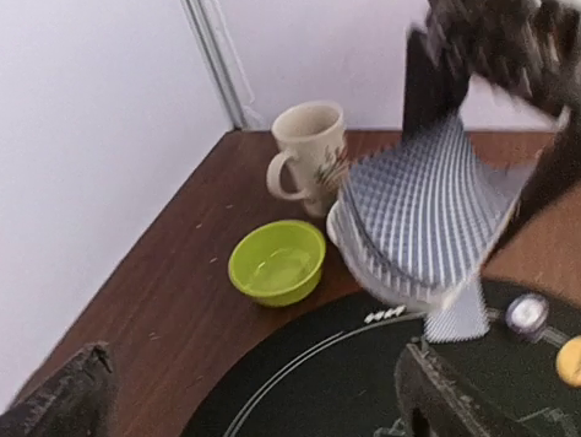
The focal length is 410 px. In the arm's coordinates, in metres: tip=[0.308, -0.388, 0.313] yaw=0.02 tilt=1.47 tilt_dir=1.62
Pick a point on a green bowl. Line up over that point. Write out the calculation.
Green bowl: at (277, 262)
Spot straight below the gripper: below the image
Error right in the image ≈ -0.062 m
Error up in the image ≈ 0.314 m
Image right, in the arm's axes = (cos(yaw), sin(yaw)) = (cos(0.02), sin(0.02)) = (1.000, 0.020)
Image up, in the arm's axes = (-sin(yaw), cos(yaw)) = (-0.020, 1.000)
Move = error right · image right + error up · image up = -0.062 · (1.000, 0.020) + 0.314 · (-0.020, 1.000) = (-0.068, 0.313) m
Goal = tip + move = (0.308, -0.388) + (-0.068, 0.313) = (0.240, -0.075) m
Distance to move = √((-0.068)² + 0.313²) = 0.320 m
Lined up before the move (within 0.02 m)? 0.320 ≥ 0.02, so no
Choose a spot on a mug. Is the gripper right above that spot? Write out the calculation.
Mug: at (307, 151)
Spot straight below the gripper: below the image
Error right in the image ≈ 0.009 m
Error up in the image ≈ 0.378 m
Image right, in the arm's axes = (cos(yaw), sin(yaw)) = (cos(0.02), sin(0.02)) = (1.000, 0.020)
Image up, in the arm's axes = (-sin(yaw), cos(yaw)) = (-0.020, 1.000)
Move = error right · image right + error up · image up = 0.009 · (1.000, 0.020) + 0.378 · (-0.020, 1.000) = (0.001, 0.378) m
Goal = tip + move = (0.308, -0.388) + (0.001, 0.378) = (0.309, -0.010) m
Distance to move = √(0.001² + 0.378²) = 0.378 m
Lined up (within 0.02 m)? 0.378 ≥ 0.02, so no
